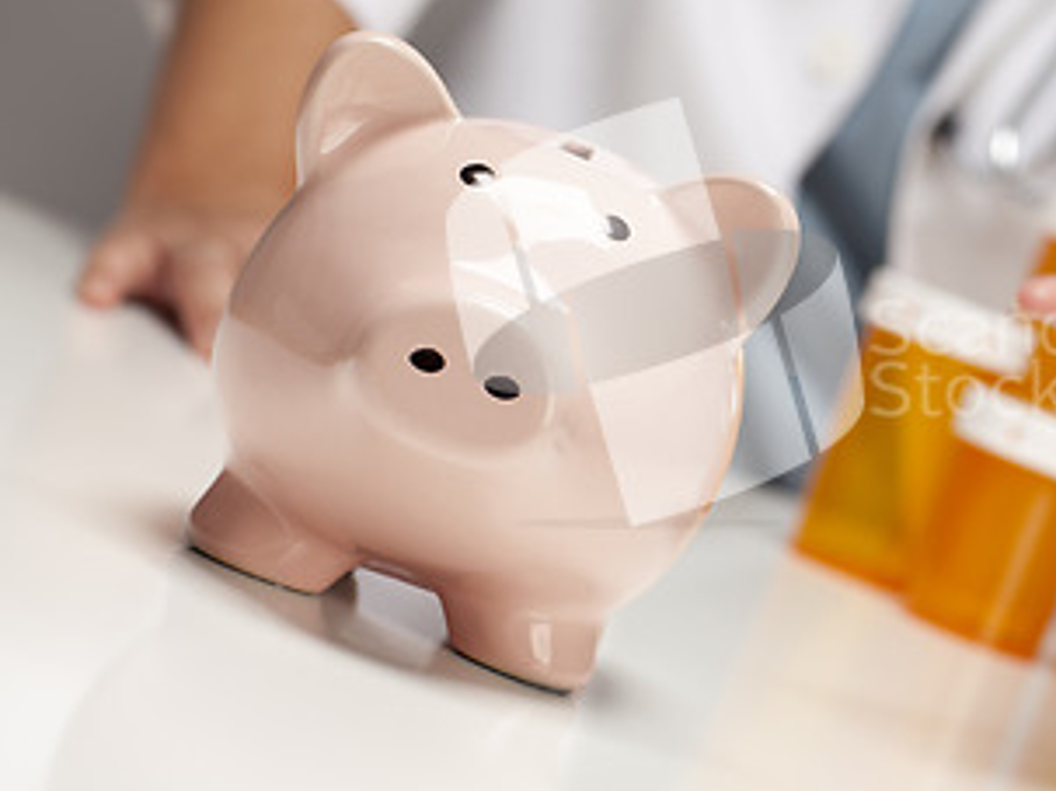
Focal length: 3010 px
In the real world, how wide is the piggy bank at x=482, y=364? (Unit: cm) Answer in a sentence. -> A gripper closing on the piggy bank at x=482, y=364 needs an opening of about 10.4 cm.
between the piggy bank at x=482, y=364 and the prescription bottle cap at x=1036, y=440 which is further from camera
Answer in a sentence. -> Comparing the prescription bottle cap at x=1036, y=440 and the piggy bank at x=482, y=364, the more distant object is the prescription bottle cap.
